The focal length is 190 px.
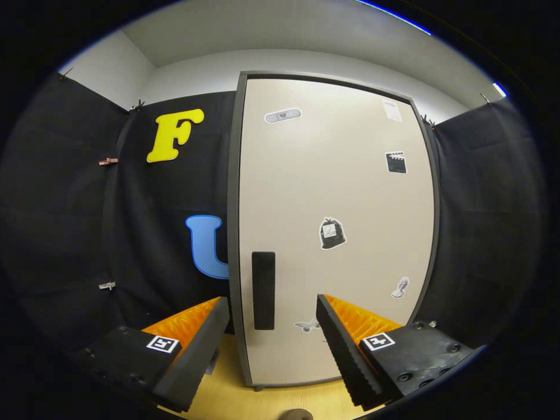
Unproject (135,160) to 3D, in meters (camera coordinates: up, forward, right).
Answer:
(0.293, 0.722, -0.715)

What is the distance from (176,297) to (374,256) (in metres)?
0.835

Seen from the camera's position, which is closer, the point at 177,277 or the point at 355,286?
the point at 355,286

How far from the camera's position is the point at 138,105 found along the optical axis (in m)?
0.747

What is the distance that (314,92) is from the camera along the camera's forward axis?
0.895ft

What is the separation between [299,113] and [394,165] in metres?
0.182

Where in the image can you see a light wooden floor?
(268,402)

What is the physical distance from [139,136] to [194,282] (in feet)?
2.925

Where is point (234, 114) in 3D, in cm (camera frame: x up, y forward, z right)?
(17.8, 26.6, -7.1)

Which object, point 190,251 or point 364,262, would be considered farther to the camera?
point 190,251

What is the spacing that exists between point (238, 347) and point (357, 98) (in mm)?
567

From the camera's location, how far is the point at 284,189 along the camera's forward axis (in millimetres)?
261

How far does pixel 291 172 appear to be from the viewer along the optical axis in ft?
0.861

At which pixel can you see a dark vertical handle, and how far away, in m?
[263, 290], 0.253 m

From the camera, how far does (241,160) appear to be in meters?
0.261

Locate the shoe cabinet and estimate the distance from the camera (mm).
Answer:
(332,221), 263 mm

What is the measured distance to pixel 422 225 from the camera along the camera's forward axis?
0.886 feet

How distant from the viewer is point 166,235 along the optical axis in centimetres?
71.5

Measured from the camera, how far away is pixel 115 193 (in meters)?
0.685

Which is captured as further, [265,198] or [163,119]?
[163,119]
